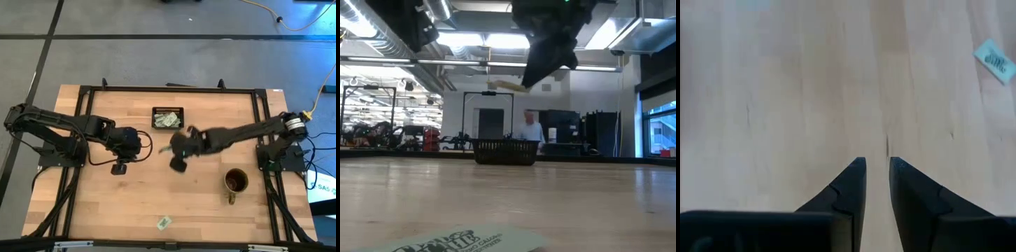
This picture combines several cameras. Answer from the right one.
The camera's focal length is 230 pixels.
How far back from the lens is point 801,80, in cm? A rough figure will do. Reply in plain English.
The range from the camera to point 801,80 is 28 centimetres.
The loose packet at 994,61 is how far from the camera, in cm? A rough figure will do. Reply in plain English.
Relative to the camera, the loose packet at 994,61 sits at a depth of 31 centimetres.
What is the Euclidean distance between the loose packet at 994,61 and point 920,76, in cm? A rough figure will do. Reply in plain English.
The Euclidean distance from the loose packet at 994,61 to point 920,76 measures 11 centimetres.
How far off is point 908,221 from point 887,242, in cm? A rough figure will do. Reply in plain English.
Between point 887,242 and point 908,221, the distance is 21 centimetres.
Work out how far point 926,43 is from the camera's viewpoint. [cm] A rough figure will do. Reply in plain English.
Point 926,43 is at a depth of 30 centimetres.
Need the closer of point 876,12 and point 908,221 to the camera. Reply in plain English.
Between point 908,221 and point 876,12, the nearer to the camera turns out to be point 908,221.
